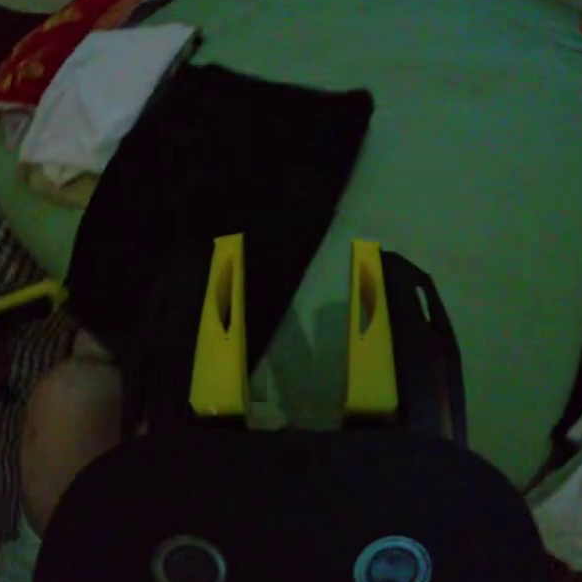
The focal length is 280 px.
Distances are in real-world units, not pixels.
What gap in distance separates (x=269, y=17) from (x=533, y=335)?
2.503 ft

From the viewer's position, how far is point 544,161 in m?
0.279

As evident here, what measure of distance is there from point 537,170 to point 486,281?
20.1cm

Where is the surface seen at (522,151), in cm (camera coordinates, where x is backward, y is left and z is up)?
(-28.8, -33.9, 19.0)

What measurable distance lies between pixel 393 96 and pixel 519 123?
213 millimetres

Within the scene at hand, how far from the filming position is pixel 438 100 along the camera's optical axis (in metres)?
0.323

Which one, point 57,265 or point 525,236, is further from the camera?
point 57,265

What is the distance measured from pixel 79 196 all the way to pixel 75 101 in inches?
7.98

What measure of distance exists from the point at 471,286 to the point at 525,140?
0.857ft

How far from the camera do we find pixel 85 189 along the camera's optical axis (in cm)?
38.8

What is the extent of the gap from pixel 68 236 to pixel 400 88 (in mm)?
607

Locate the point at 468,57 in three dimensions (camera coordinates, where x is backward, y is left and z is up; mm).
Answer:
(-331, -328, 414)

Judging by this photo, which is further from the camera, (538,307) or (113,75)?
(113,75)

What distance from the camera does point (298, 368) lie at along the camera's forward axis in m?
0.296

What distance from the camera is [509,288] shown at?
268 millimetres

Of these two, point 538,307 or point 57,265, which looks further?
point 57,265

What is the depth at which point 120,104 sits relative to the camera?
36.6cm

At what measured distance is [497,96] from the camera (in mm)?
308

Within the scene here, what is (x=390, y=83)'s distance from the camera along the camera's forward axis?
13.47 inches

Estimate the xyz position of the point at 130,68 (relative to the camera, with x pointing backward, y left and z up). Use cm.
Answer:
(-37.3, 31.5, 40.6)

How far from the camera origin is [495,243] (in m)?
0.279
